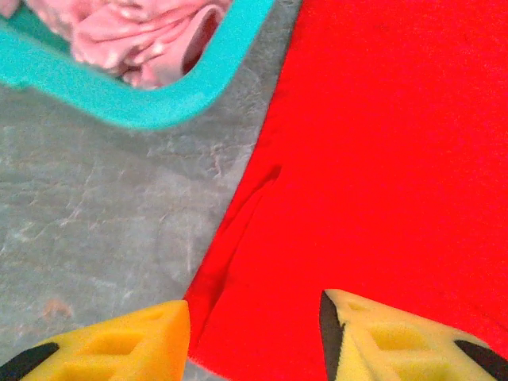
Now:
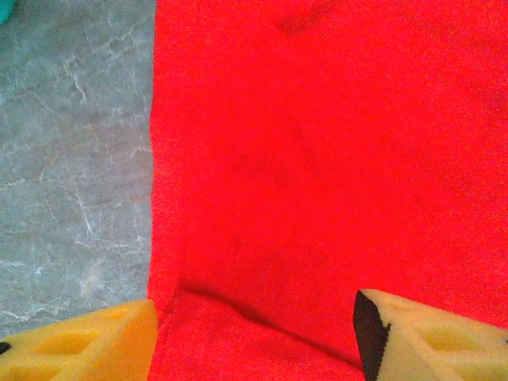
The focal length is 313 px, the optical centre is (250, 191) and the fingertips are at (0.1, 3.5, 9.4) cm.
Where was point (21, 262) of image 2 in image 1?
[113, 283]
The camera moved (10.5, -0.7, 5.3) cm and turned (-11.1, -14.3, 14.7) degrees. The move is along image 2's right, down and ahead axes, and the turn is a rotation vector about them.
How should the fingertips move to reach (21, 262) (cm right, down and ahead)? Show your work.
Same point in image 1: (113, 283)
Lens distortion: small
With the camera's turn undone = (113, 283) rotated by (11.1, 14.3, -14.7) degrees = (219, 235)
Disparity in x = 219 - 21 = 198 px
Pixels from centre = 219 - 250 = -31 px
Depth = (focal length × move right - pixels from centre × move ahead) / disparity = (313 × 10.5 - (-31) × 5.3) / 198 = (3286.5 - (-164.3)) / 198 = 3450.8 / 198 = 17.4 cm
Right of the camera ≈ -12.9 cm
Down from the camera ≈ 4.0 cm
Offset = (right, down, depth) - fingertips = (-12.9, 4.0, 17.4) - (0.1, 3.5, 9.4) = (-13.0, 0.5, 8.0) cm
If I closed now, would that point be between the fingertips? no
